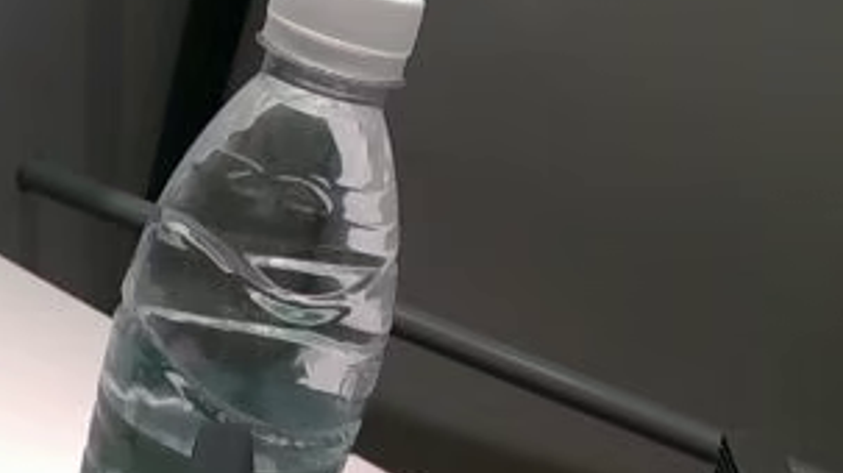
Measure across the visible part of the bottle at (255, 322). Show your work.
Actual size ≈ 5.6 cm
Edge pixels: (125, 278), (378, 364)
Apparent size = √((378 − 125)² + (364 − 278)²) = 267 px
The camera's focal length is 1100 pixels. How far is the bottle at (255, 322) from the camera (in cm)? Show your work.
Depth = focal length × actual size / apparent size = 1100 × 5.6 / 267 = 23.1 cm
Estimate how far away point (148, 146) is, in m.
0.941
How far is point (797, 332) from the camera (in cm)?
83.9
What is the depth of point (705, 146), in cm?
81.7
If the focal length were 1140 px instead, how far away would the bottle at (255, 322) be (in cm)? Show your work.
Depth = focal length × actual size / apparent size = 1140 × 5.6 / 267 = 23.9 cm
